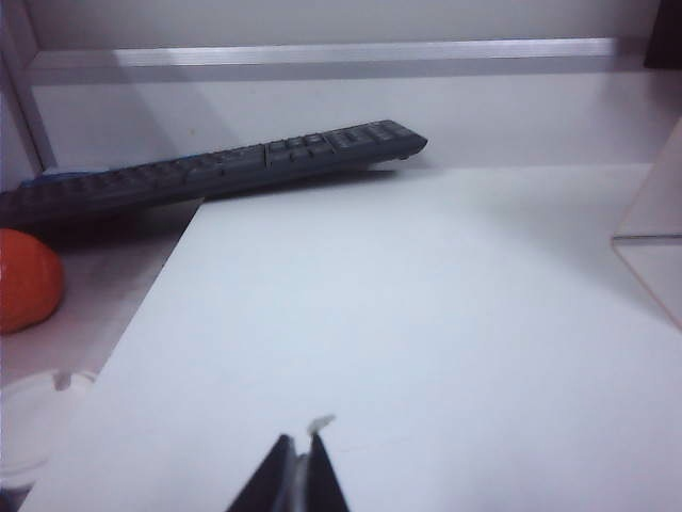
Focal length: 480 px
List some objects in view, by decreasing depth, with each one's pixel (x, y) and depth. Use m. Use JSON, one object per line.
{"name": "black keyboard", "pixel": [220, 173], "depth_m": 0.446}
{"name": "orange ball", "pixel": [31, 273], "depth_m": 0.341}
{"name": "white plastic lid", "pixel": [36, 410], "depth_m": 0.278}

